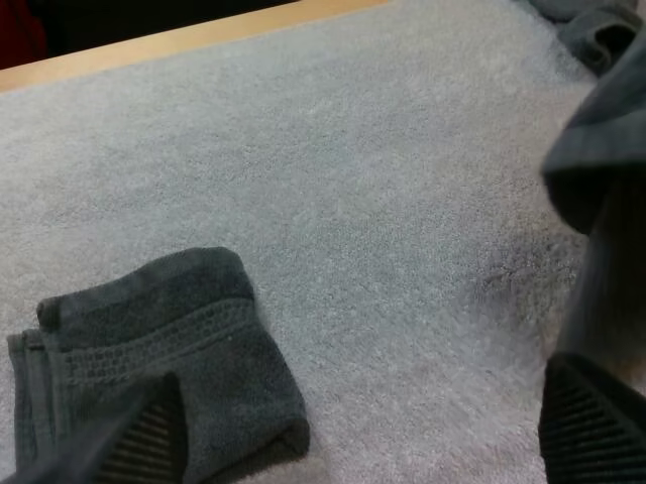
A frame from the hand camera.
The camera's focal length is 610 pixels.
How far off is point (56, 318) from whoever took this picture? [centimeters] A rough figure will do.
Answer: 37 centimeters
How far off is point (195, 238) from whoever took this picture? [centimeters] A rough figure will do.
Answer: 46 centimeters
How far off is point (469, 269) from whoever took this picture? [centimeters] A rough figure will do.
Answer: 41 centimeters
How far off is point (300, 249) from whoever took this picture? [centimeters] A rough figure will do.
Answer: 44 centimeters
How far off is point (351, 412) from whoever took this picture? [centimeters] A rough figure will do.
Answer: 35 centimeters
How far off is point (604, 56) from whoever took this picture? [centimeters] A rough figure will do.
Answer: 54 centimeters
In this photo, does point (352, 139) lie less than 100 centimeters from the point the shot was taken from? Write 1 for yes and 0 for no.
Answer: 1
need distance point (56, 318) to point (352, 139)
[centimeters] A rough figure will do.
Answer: 27 centimeters
